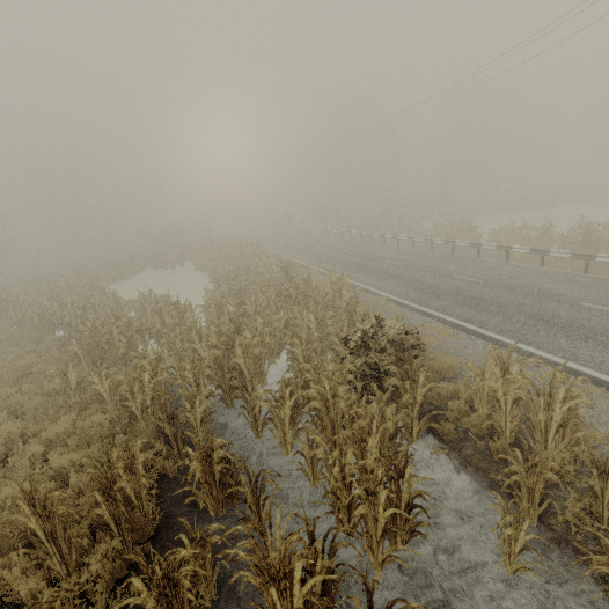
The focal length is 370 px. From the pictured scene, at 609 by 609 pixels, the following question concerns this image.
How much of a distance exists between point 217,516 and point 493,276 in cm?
1514

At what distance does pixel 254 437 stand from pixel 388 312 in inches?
324

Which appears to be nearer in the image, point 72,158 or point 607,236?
point 607,236

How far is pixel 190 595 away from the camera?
143 inches

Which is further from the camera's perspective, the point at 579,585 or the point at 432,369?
the point at 432,369

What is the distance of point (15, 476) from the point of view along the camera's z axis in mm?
6513

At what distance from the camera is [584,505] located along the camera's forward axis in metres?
4.96

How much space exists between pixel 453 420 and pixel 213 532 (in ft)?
16.5

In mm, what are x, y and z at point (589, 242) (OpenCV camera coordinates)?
(12723, -2708, 17598)

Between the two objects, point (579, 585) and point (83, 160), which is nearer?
point (579, 585)

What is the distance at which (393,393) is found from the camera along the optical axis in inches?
360

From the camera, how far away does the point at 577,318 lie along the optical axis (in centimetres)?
1116

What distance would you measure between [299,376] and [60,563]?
17.4ft

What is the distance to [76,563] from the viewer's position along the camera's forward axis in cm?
502

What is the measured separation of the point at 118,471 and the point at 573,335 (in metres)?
11.3

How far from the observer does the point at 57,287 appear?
84.3 feet

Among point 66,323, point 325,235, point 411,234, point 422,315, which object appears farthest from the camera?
point 325,235

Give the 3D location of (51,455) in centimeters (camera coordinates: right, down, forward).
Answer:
(-553, 330, 758)

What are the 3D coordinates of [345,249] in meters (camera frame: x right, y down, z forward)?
(3.08, -4.16, 29.17)

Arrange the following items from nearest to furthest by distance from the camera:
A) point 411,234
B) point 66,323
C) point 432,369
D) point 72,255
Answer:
point 432,369 → point 66,323 → point 411,234 → point 72,255

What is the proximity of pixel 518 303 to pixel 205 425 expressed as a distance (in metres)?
11.0
